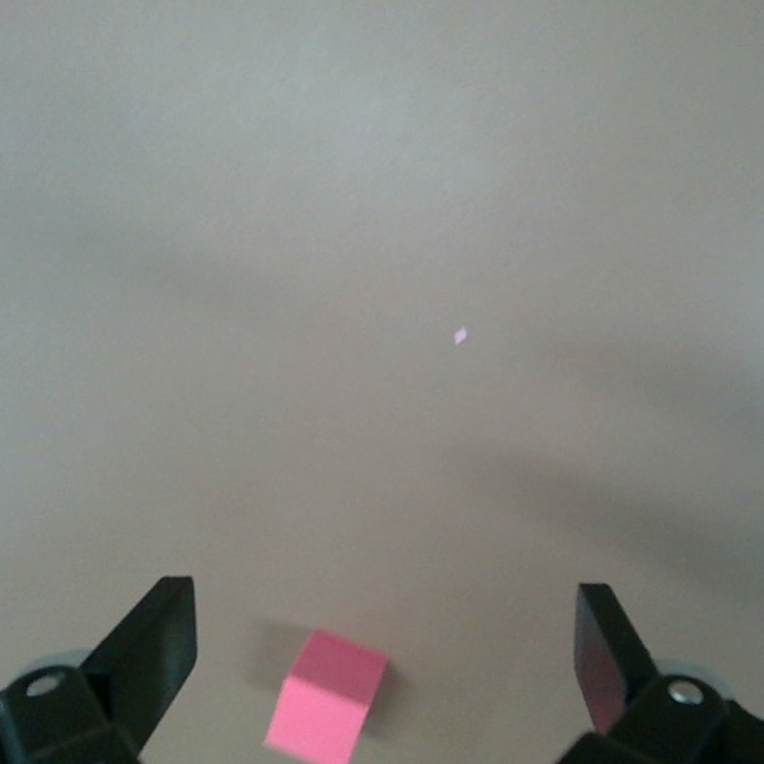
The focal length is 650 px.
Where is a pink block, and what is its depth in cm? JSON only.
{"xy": [334, 676], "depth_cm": 45.4}
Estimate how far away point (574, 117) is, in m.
0.396
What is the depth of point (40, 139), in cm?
45.0
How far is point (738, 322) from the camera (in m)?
0.405
